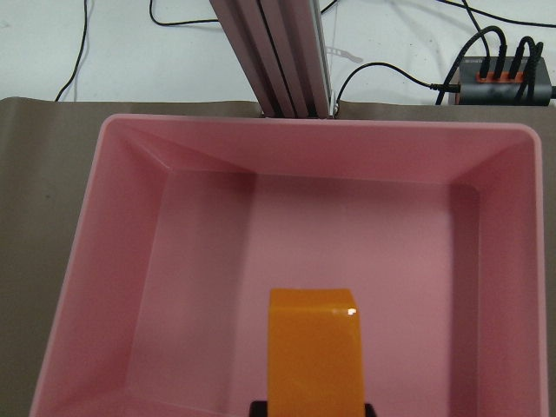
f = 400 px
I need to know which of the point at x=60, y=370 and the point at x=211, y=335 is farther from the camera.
The point at x=211, y=335, by depth.
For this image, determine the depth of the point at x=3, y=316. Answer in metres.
0.42 meters or so.
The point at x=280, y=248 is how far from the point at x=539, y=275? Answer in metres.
Just about 0.20 meters.
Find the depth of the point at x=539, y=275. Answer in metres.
Looks like 0.24 meters.
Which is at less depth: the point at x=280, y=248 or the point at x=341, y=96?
The point at x=280, y=248, I think.
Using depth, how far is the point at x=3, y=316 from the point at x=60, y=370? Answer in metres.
Around 0.18 meters, point to point.
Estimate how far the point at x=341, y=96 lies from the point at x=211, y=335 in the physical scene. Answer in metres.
~0.33 meters
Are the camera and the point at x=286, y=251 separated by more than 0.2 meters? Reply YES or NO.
YES
